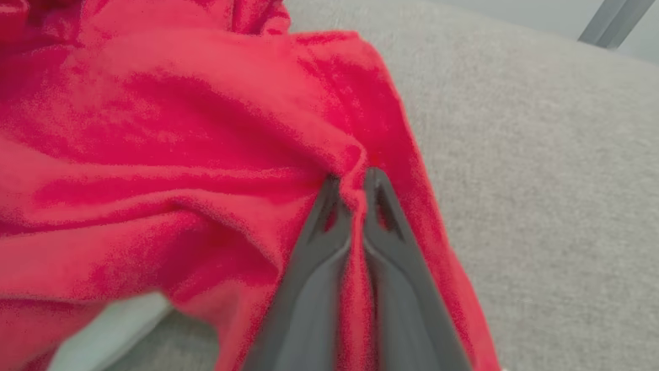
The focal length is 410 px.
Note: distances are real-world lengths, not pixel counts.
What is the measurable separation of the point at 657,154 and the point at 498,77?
0.086 meters

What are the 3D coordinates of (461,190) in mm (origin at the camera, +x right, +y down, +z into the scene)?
(50, 2, 154)

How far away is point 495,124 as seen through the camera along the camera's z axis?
18.2cm

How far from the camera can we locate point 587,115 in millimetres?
200

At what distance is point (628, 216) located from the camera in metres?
0.162

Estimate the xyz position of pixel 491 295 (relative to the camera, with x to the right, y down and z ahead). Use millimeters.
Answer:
(52, 35, 130)

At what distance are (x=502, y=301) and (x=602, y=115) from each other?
13.3cm

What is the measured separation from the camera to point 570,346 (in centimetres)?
12.5

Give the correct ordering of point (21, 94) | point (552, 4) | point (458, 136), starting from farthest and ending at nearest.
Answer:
point (552, 4), point (458, 136), point (21, 94)

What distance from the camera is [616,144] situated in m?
0.189

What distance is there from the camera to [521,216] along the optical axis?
151 millimetres

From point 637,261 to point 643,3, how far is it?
0.574 meters

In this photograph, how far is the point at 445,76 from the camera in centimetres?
19.8

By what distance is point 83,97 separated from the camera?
0.120m

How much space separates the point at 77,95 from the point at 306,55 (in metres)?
0.069

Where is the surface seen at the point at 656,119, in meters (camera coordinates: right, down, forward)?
(0.178, -0.036, 0.211)

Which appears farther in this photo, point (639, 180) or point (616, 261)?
point (639, 180)

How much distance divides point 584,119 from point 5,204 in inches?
9.07

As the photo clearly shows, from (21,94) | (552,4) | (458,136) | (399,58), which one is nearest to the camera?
(21,94)

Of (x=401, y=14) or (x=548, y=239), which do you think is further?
(x=401, y=14)

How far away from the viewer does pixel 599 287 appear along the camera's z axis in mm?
139

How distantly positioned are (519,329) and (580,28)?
2.011 ft

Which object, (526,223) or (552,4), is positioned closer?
(526,223)
